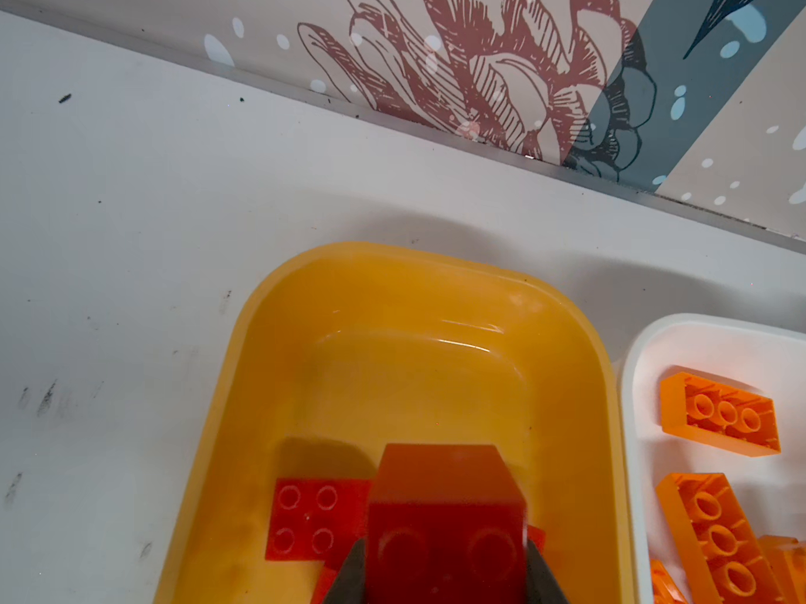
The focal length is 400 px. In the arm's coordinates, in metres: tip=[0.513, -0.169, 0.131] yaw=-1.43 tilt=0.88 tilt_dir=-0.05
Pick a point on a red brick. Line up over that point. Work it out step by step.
Red brick: at (444, 480)
Spot straight below the gripper: (438, 558)
Gap right in the picture ~ -0.002 m
Gap up in the picture ~ 0.015 m
Picture right, in the arm's axes = (cos(yaw), sin(yaw)) = (cos(-1.43), sin(-1.43)) = (0.140, -0.990)
Picture up, in the arm's axes = (-sin(yaw), cos(yaw)) = (0.990, 0.140)
Move = gap right * picture right + gap up * picture up = -0.002 * (0.140, -0.990) + 0.015 * (0.990, 0.140) = (0.015, 0.004) m
New position = tip + move = (0.513, -0.169) + (0.015, 0.004) = (0.528, -0.165) m
Length of the move = sqrt(0.015**2 + 0.004**2) = 0.016 m
Lined up before moving (within 0.02 m)? 0.016 < 0.02, so yes
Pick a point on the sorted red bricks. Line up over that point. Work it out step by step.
Sorted red bricks: at (308, 527)
Spot straight below the gripper: (438, 558)
Gap right in the picture ~ -0.037 m
Gap up in the picture ~ 0.003 m
Picture right, in the arm's axes = (cos(yaw), sin(yaw)) = (cos(-1.43), sin(-1.43)) = (0.140, -0.990)
Picture up, in the arm's axes = (-sin(yaw), cos(yaw)) = (0.990, 0.140)
Move = gap right * picture right + gap up * picture up = -0.037 * (0.140, -0.990) + 0.003 * (0.990, 0.140) = (-0.002, 0.037) m
New position = tip + move = (0.513, -0.169) + (-0.002, 0.037) = (0.511, -0.132) m
Length of the move = sqrt((-0.002)**2 + 0.037**2) = 0.037 m
Lined up before moving (within 0.02 m)? 0.037 >= 0.02, so no
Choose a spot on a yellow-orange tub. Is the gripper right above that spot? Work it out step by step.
Yellow-orange tub: at (429, 268)
Spot straight below the gripper: (438, 558)
Gap right in the picture ~ 0.008 m, after correcting for the viewing angle (in raw pixels, the point is left of the landing spot)
Gap up in the picture ~ 0.107 m
Picture right, in the arm's axes = (cos(yaw), sin(yaw)) = (cos(-1.43), sin(-1.43)) = (0.140, -0.990)
Picture up, in the arm's axes = (-sin(yaw), cos(yaw)) = (0.990, 0.140)
Move = gap right * picture right + gap up * picture up = 0.008 * (0.140, -0.990) + 0.107 * (0.990, 0.140) = (0.107, 0.007) m
New position = tip + move = (0.513, -0.169) + (0.107, 0.007) = (0.620, -0.162) m
Length of the move = sqrt(0.107**2 + 0.007**2) = 0.107 m
Lined up (within 0.02 m)? 0.107 >= 0.02, so no
